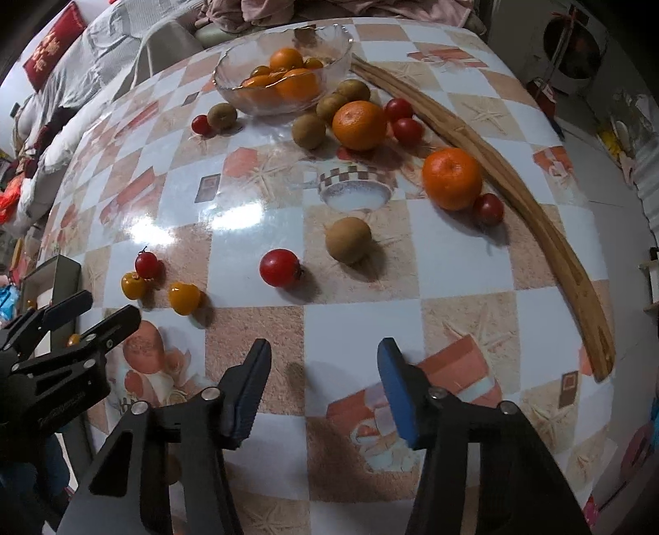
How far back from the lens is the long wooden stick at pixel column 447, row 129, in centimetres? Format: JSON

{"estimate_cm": 14.5}

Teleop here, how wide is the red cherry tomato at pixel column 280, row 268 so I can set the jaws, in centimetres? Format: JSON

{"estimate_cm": 2.2}

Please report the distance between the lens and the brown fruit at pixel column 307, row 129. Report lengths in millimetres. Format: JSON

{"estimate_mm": 151}

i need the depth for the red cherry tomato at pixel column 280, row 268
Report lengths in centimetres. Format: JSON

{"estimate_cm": 13.1}

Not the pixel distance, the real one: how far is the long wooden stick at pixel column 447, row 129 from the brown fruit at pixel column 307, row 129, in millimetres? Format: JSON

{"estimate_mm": 102}

